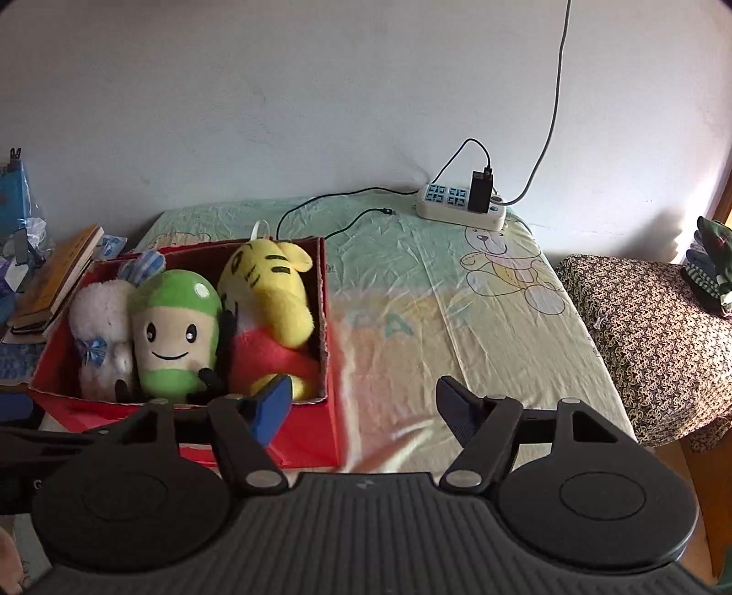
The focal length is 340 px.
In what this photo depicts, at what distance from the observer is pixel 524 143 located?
63.3 centimetres

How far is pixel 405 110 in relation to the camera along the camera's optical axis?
0.588m

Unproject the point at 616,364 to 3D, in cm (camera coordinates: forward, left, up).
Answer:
(55.2, -50.9, -13.7)

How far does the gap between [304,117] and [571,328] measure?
58.8 centimetres

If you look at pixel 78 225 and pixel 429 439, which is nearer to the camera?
pixel 429 439

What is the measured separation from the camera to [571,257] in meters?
0.770

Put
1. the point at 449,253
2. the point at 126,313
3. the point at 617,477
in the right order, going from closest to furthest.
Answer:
the point at 617,477, the point at 126,313, the point at 449,253

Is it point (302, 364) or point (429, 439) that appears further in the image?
point (429, 439)

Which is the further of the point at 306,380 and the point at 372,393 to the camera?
the point at 372,393

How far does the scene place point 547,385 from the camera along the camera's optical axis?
0.365 m

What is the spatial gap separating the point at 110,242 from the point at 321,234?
497 mm

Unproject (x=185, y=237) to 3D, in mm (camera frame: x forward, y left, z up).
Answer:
(593, 352, 116)

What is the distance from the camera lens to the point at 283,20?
1.457 feet

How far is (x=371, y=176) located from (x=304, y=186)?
5.65 inches

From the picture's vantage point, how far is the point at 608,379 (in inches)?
14.33

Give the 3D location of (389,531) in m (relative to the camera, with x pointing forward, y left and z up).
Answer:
(0.044, -0.004, -0.036)

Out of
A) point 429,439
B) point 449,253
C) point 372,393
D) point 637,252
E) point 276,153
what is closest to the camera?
point 429,439

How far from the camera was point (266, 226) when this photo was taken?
1.992 feet

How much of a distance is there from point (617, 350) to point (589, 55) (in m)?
0.631

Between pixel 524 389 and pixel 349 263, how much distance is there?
0.316 metres

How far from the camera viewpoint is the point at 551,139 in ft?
2.040

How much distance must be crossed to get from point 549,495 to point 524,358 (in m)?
0.390

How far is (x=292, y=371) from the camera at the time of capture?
0.247m
